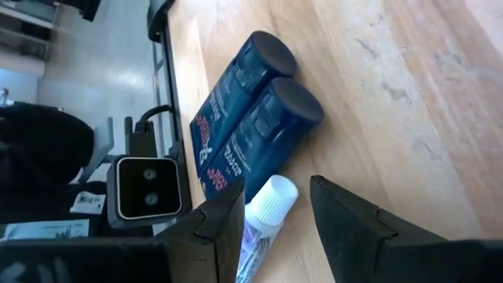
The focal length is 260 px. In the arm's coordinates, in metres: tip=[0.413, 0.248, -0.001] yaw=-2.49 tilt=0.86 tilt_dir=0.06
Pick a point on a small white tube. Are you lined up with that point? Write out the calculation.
Small white tube: pixel (267, 206)
Going straight down, the gripper lands at: (288, 185)
Offset right in the image ≈ -0.007 m
Offset up in the image ≈ -0.010 m
Image right, in the arm's axes = (cos(yaw), sin(yaw)) = (cos(-2.49), sin(-2.49)) = (-0.795, -0.606)
Image up, in the arm's axes = (-sin(yaw), cos(yaw)) = (0.606, -0.795)
Move = offset right · image right + offset up · image up = -0.007 · (-0.795, -0.606) + (-0.010) · (0.606, -0.795) = (0.000, 0.012) m
Goal = tip + move = (0.413, 0.248) + (0.000, 0.012) = (0.413, 0.260) m
Distance to move = √(0.000² + 0.012²) = 0.012 m
Lined up (within 0.02 m)? 0.012 < 0.02, so yes
